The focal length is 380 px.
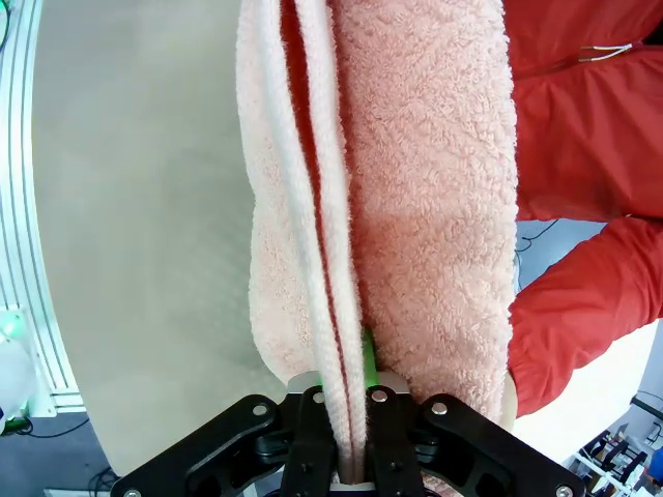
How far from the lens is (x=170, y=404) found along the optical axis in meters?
0.534

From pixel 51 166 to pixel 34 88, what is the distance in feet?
0.403

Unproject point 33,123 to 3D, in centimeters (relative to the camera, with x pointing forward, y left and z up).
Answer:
(38.1, 42.2, 18.6)

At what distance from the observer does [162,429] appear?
53.7 centimetres

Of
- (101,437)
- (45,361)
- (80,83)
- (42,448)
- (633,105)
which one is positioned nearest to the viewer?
(633,105)

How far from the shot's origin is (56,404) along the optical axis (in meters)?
0.588

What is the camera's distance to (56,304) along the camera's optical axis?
1.454 ft

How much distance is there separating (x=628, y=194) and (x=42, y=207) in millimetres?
726

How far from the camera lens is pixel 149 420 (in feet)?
1.728

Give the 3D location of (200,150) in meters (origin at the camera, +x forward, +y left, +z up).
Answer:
(0.476, 0.181, 0.144)

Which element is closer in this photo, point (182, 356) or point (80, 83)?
point (80, 83)

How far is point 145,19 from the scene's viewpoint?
1.325 feet

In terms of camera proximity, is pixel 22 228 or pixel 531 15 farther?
pixel 22 228

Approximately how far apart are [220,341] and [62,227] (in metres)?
0.292

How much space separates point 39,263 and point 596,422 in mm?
1754

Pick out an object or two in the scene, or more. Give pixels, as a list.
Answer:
- towel (393, 207)

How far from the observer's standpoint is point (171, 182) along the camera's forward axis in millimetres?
472

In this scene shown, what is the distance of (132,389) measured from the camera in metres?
0.507
